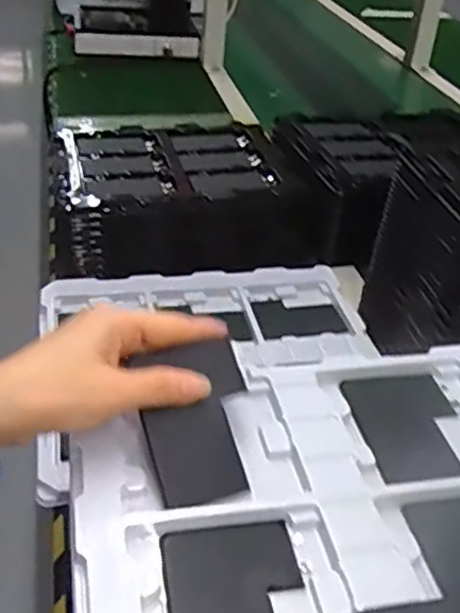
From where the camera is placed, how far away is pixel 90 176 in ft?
2.619

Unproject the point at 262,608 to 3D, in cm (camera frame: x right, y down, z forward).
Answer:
(1.5, 13.8, 33.3)

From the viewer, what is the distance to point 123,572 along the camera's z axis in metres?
0.336

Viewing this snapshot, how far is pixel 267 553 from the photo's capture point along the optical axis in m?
0.356

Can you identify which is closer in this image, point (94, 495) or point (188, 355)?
point (94, 495)

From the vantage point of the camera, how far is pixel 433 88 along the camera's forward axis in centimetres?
153.3

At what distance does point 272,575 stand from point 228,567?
0.069 ft

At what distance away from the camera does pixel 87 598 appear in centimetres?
32.1

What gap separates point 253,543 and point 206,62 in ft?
3.948

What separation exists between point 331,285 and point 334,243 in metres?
0.062

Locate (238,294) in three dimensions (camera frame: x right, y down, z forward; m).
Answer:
(0.009, -0.013, 0.758)

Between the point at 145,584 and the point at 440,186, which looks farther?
the point at 440,186

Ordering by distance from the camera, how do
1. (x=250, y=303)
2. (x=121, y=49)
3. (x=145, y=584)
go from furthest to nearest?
(x=121, y=49) → (x=250, y=303) → (x=145, y=584)

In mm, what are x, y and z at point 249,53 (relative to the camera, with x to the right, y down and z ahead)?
(38, -502, 1389)

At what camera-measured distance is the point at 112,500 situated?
1.199 ft

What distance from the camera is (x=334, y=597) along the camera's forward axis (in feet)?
1.100

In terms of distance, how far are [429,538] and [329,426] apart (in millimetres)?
79

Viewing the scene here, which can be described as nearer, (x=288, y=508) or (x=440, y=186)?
(x=288, y=508)

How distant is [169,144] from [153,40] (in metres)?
0.623

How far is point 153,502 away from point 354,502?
10.5 centimetres

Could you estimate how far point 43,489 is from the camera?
534 millimetres

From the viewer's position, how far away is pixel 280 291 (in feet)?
2.506

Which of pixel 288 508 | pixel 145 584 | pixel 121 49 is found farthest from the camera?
pixel 121 49
